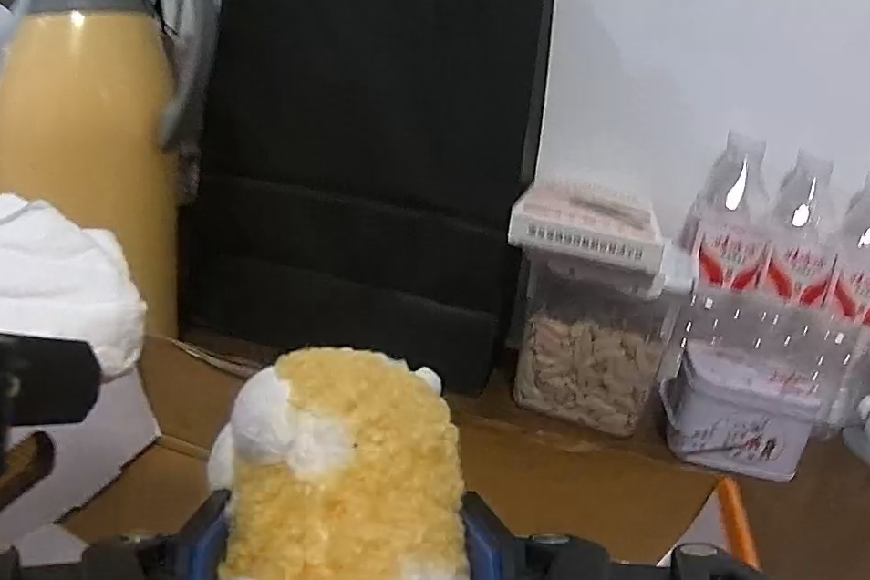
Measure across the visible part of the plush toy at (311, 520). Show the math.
Real span ≈ 3.9 cm
Endpoints: (230, 520), (460, 520)
Apparent span = 460 - 230 = 230 px
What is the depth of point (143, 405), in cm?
37.8
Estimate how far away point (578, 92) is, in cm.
50.3
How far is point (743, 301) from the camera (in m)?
0.461
